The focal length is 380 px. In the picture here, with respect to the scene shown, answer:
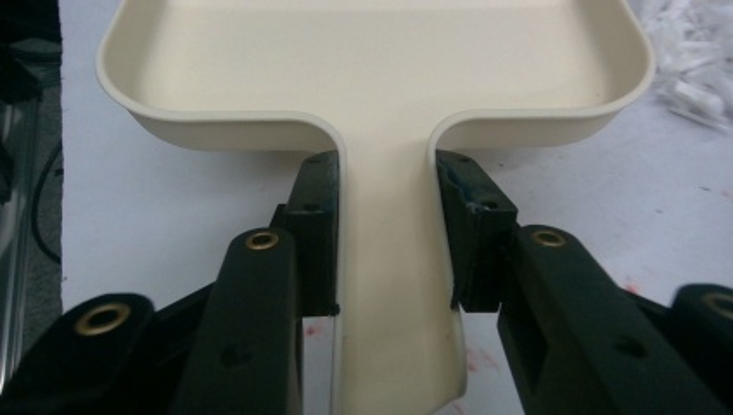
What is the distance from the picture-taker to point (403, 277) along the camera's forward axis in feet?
0.31

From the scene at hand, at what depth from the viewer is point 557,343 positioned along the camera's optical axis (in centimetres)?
5.3

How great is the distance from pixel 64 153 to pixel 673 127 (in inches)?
11.97

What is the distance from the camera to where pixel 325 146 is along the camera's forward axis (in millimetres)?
103

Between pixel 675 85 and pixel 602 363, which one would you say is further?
pixel 675 85

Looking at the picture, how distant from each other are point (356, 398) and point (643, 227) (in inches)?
5.71

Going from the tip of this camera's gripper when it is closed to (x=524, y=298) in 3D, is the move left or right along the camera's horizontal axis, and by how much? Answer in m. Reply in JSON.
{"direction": "right", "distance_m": 0.023}

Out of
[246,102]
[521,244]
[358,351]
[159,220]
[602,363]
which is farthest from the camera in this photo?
[159,220]

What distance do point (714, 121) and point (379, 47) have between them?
163 millimetres

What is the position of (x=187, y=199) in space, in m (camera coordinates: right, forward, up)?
(-0.084, 0.175, 0.004)

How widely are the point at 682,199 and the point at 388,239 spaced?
0.15 metres

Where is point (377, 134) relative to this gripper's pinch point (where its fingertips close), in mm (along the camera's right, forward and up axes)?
(-1, 8, 18)

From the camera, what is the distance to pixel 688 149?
172 millimetres

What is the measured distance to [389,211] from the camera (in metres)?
0.10

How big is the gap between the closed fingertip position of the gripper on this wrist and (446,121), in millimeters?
26

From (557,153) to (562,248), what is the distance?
12.7 centimetres

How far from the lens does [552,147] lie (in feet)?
0.58

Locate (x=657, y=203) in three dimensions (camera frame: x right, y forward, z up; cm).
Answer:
(12.7, 16.2, 0.2)

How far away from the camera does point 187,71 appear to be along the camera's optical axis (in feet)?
0.43

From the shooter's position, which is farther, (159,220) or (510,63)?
(159,220)

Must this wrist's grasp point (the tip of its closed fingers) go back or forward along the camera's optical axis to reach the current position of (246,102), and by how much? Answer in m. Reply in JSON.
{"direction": "forward", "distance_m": 0.018}

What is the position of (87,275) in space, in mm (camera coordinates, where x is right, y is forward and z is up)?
(-122, 162, -30)

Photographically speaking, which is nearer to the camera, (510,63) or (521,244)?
(521,244)

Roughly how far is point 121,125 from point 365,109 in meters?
0.15

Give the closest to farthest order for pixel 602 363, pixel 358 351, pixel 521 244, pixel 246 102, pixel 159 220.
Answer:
pixel 602 363
pixel 521 244
pixel 358 351
pixel 246 102
pixel 159 220

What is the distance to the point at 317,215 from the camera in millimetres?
67

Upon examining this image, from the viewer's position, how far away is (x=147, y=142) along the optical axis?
190mm
